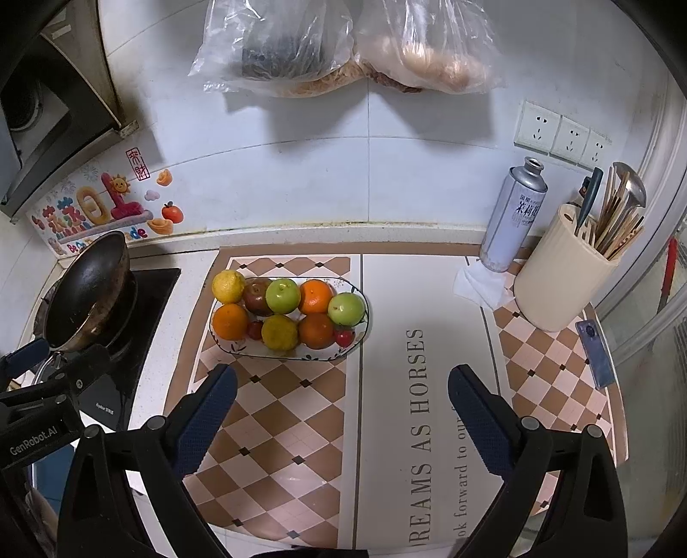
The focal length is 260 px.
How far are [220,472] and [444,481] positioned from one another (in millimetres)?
325

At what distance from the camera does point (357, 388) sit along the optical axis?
1.236 ft

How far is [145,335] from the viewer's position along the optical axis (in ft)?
1.442

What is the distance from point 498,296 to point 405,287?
185 millimetres

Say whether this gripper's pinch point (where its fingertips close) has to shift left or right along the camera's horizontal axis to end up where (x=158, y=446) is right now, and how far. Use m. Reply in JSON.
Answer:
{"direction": "left", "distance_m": 0.055}

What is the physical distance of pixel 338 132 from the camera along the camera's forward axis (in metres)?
0.375

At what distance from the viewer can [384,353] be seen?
0.409 metres

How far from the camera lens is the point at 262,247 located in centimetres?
56.9

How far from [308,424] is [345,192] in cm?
40.2

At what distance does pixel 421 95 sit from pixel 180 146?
1.397 feet

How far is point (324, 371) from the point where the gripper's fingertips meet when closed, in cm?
28.2

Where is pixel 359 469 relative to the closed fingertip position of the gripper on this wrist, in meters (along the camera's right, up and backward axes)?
(0.024, -0.208, -0.174)

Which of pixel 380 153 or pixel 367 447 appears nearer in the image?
pixel 367 447

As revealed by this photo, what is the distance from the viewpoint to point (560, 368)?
1.149 ft

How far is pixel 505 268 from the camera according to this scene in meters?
0.480

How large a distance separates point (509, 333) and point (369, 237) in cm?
34.1

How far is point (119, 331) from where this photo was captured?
38.7cm

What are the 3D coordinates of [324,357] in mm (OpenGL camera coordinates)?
(-25, -98, -386)

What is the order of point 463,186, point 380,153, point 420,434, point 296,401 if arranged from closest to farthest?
1. point 420,434
2. point 296,401
3. point 380,153
4. point 463,186

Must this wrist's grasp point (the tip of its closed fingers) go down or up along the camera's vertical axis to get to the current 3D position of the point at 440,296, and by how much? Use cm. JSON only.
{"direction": "up", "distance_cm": 2.8}

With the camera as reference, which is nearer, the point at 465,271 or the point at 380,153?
the point at 380,153

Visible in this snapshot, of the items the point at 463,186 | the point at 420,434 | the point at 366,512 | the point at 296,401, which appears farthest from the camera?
the point at 463,186

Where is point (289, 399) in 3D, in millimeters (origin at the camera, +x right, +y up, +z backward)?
(-78, -162, -371)

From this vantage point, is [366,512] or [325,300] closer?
[366,512]

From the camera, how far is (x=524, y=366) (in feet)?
1.202

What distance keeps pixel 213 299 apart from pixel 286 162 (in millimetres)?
301

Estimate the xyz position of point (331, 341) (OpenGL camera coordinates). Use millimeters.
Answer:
(-15, -76, -396)
